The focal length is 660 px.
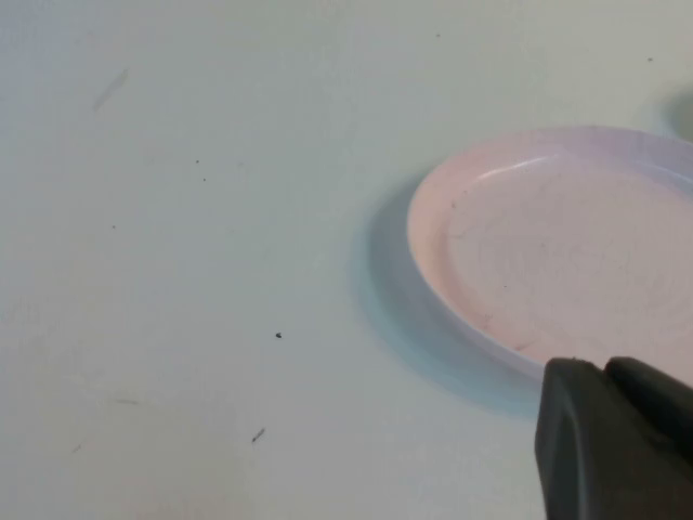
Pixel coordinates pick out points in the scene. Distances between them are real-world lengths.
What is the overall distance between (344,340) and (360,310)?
1.9 centimetres

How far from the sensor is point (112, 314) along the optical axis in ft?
0.970

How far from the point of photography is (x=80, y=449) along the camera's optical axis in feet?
0.810

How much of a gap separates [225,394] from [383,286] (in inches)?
3.52

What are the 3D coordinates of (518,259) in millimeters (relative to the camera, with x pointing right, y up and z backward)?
(83, 7, -313)

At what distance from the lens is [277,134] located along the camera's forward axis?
0.402 meters

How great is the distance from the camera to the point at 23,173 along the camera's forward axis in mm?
376

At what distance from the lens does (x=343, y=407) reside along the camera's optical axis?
0.258 meters

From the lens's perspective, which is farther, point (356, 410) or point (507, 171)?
point (507, 171)

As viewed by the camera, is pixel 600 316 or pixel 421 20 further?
pixel 421 20

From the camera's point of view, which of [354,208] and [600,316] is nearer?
[600,316]

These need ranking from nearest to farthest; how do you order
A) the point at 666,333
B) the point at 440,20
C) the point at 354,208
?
the point at 666,333, the point at 354,208, the point at 440,20

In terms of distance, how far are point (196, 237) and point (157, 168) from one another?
69mm

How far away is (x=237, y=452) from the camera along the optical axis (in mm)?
245

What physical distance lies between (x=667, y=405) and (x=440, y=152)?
1.008ft

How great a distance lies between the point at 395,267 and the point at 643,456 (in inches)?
9.36

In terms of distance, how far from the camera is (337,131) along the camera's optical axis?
0.403 m

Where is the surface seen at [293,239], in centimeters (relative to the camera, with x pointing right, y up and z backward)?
(-2.5, 1.8, -33.1)

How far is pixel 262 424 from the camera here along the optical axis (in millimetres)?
253

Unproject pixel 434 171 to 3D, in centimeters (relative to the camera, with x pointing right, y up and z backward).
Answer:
(4.8, 5.4, -34.1)

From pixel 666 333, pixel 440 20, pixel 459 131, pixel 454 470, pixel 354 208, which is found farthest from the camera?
pixel 440 20

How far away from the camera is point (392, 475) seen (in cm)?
23.7

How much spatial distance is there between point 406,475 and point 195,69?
1.108ft
